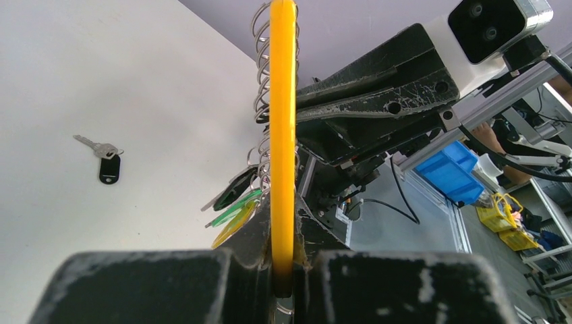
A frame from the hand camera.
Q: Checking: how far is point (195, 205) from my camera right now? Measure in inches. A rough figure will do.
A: Around 17in.
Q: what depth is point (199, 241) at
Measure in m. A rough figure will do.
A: It's about 0.40m away.
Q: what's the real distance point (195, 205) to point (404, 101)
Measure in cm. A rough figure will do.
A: My estimate is 33cm.
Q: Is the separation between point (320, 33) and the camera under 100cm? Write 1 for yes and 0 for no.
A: 1
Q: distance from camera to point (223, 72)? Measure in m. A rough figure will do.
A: 0.65m.
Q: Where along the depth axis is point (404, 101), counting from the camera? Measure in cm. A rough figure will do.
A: Somewhere near 18cm.
